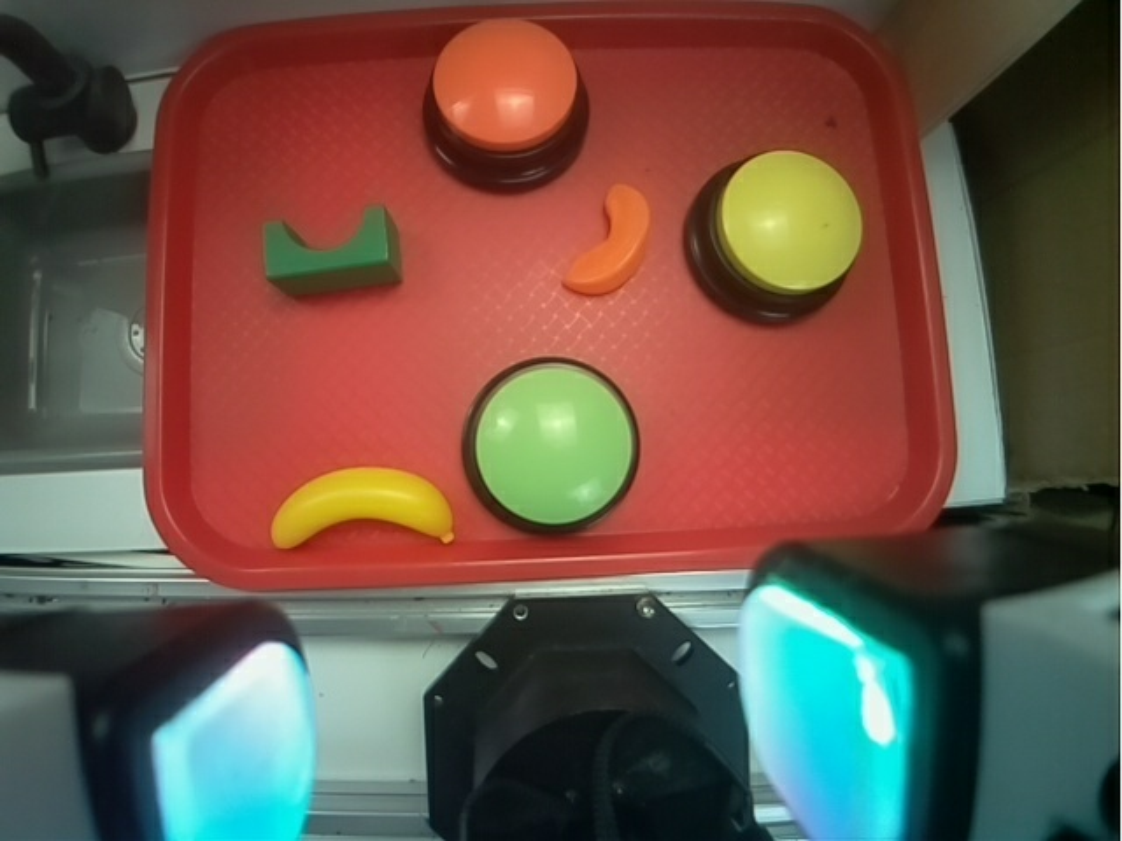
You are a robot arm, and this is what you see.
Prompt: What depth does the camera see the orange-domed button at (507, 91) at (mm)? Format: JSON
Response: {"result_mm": 265}

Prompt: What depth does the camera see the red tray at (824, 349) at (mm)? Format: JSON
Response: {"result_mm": 295}

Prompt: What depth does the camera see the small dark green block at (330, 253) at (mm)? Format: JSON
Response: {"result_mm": 266}

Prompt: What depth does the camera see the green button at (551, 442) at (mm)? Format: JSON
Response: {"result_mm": 258}

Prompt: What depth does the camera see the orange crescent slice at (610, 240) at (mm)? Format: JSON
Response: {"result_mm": 287}

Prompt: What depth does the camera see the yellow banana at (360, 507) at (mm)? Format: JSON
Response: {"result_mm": 266}

